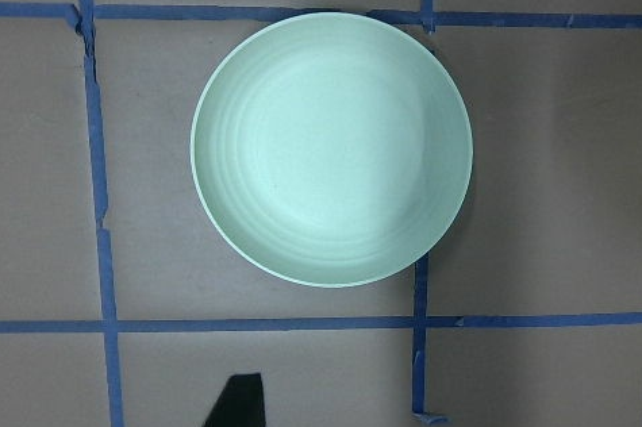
How much should the claw move across and up or down to aim at the pale green plate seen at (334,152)? (in millimetres) -> 66mm left and 31mm up should do it.
Is the gripper going to be short of the pale green plate even after moving 220mm in the direction it points? True or false? -> True.
